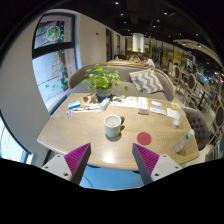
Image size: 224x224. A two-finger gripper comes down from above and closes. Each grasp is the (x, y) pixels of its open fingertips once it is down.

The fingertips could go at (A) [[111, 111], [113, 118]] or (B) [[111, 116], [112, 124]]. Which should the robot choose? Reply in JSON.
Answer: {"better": "B", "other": "finger_hits_object"}

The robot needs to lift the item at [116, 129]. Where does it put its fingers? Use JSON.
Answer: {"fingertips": [[103, 126], [121, 126]]}

